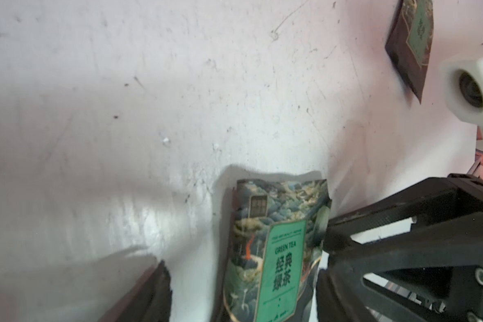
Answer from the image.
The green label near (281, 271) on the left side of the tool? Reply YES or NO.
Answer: NO
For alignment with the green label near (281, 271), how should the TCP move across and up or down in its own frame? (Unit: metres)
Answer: 0.018 right and 0.028 down
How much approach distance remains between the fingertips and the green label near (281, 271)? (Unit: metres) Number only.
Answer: 0.026
